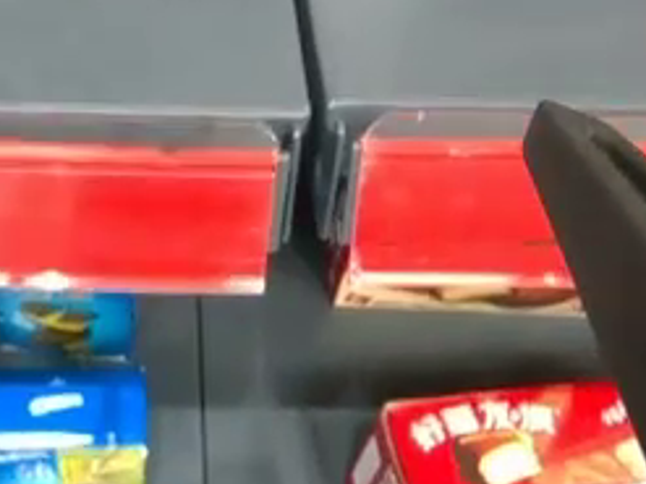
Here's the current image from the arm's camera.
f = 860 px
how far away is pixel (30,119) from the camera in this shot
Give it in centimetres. Approximately 20.5 centimetres.
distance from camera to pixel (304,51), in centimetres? It's about 24.2 centimetres away.
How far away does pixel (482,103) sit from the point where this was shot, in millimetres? Around 229 millimetres.
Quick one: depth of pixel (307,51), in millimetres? Estimated at 239 millimetres.
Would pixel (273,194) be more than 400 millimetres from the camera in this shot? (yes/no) No
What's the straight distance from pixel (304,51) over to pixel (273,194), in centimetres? I'd say 4.8 centimetres.
